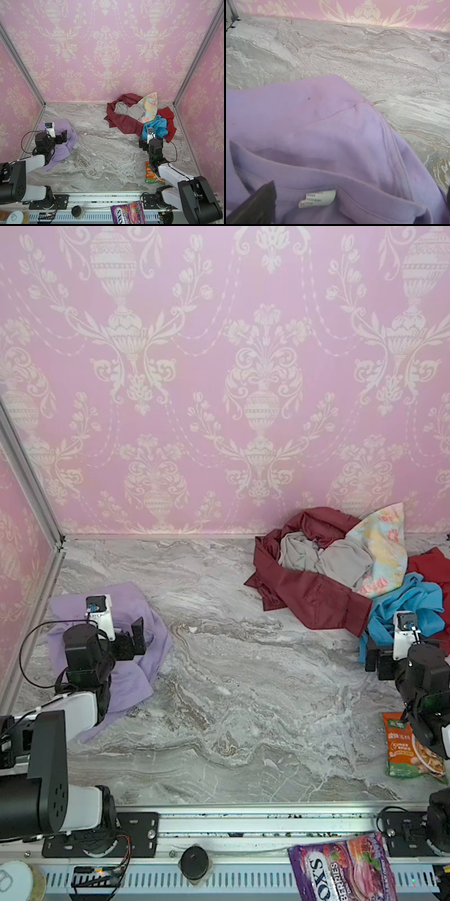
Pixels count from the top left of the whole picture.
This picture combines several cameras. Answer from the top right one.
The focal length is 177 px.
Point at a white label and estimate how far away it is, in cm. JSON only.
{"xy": [318, 198], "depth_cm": 14.2}
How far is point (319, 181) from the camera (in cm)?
14.7
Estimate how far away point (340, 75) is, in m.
0.298
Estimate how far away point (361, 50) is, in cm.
35.0
